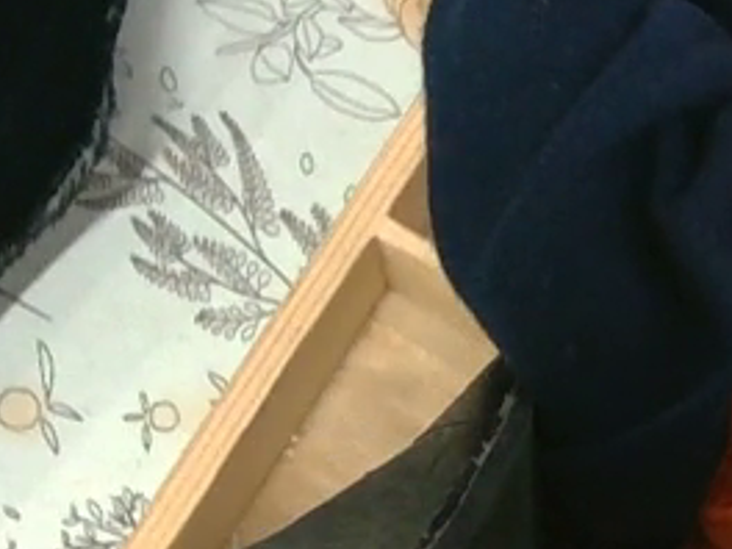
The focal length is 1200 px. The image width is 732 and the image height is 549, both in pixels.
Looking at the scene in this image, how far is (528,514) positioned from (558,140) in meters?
0.04

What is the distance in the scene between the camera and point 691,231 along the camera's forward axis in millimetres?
111

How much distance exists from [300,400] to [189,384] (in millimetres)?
33

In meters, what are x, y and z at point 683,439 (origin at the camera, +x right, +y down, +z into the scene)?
(0.031, 0.016, 0.114)

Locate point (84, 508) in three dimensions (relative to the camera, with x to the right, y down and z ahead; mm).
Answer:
(-52, 45, 258)

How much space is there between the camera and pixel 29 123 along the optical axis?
0.765ft

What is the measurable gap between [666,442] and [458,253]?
28mm

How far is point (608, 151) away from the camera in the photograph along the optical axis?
0.11 meters

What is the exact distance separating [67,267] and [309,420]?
5.8 cm

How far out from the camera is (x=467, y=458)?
0.10 meters

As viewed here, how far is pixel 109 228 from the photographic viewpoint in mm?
268

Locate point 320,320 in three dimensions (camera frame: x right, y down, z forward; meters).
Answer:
(-0.006, 0.008, 0.211)

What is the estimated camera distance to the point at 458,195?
0.12 m

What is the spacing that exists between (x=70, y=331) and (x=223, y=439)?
0.07m

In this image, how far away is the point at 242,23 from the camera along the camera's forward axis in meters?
0.27

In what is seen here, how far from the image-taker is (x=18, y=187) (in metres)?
0.24

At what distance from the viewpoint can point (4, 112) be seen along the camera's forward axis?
0.23 m
